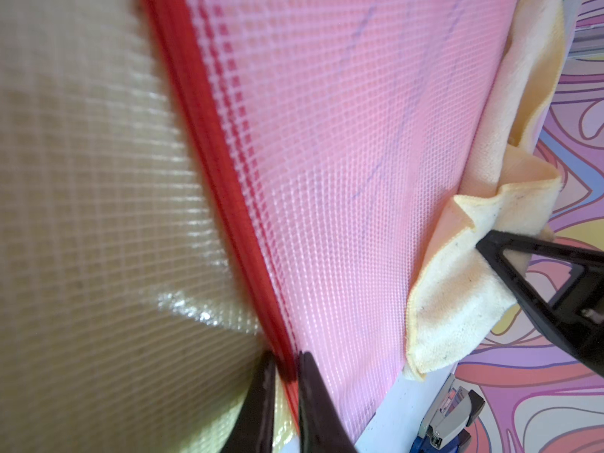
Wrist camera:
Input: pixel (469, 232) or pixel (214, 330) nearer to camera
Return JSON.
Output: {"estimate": "pixel (214, 330)"}
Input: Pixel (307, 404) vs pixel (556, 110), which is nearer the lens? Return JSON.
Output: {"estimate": "pixel (307, 404)"}
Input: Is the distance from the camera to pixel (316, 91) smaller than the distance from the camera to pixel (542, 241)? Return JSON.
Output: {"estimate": true}
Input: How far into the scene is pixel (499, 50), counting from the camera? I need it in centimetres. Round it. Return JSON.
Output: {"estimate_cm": 17}
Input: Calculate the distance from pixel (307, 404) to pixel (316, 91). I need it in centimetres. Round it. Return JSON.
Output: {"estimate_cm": 8}
